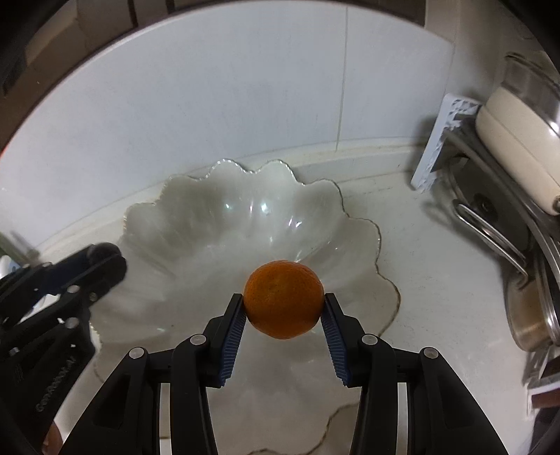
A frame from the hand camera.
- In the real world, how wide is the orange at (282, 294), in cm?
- 4.1 cm
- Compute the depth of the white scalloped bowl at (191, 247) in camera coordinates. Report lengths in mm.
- 242 mm
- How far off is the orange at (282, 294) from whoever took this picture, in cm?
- 10.3 cm
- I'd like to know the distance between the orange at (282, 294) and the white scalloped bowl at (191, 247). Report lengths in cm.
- 17.8 cm
